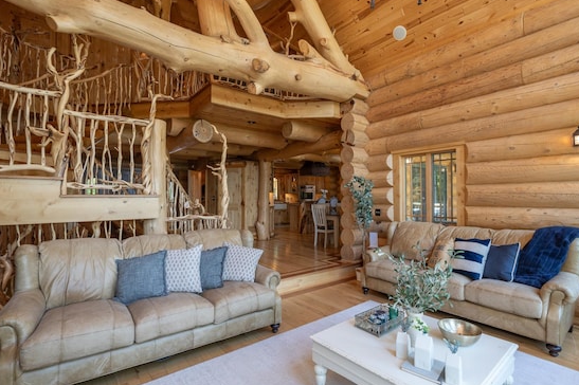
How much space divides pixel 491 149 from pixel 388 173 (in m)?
1.59

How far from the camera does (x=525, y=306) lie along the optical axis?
284 cm

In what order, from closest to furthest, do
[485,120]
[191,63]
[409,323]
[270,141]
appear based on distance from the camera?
[409,323] → [191,63] → [485,120] → [270,141]

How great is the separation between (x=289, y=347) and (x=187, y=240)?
1576 mm

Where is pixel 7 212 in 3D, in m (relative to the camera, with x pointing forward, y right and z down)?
(2.75, -2.56, 0.18)

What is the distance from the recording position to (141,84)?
580 centimetres

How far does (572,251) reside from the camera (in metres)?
3.14

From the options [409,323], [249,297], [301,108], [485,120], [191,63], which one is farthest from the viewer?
[301,108]

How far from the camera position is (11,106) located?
112 inches

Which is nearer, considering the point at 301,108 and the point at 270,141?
the point at 301,108

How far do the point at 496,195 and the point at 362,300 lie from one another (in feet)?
7.38

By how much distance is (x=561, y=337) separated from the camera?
106 inches

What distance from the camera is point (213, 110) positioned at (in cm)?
496

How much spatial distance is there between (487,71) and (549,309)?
307 cm

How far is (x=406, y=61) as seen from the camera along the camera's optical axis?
502 centimetres

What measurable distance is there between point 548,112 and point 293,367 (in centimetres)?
400

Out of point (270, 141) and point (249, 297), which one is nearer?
point (249, 297)

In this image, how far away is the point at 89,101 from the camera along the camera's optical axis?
5985 mm

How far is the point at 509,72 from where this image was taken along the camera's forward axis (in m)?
3.91

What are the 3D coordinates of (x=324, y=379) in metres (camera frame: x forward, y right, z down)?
(2.09, 0.24, 1.28)

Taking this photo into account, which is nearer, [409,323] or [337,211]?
[409,323]

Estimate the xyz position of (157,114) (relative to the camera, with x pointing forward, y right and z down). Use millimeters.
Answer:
(5245, -2286, -1343)

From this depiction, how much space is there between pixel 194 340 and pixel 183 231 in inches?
93.1
